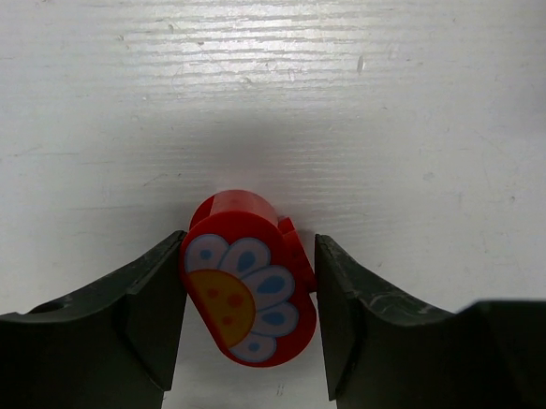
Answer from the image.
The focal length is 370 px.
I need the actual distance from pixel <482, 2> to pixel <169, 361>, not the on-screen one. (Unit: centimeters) 17.2 cm
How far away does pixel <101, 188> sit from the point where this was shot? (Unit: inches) 5.8 in
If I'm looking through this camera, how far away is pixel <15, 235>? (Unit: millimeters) 149 mm
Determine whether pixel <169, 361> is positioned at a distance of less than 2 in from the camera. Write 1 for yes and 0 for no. 0
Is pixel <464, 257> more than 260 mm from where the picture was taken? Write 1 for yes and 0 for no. 0
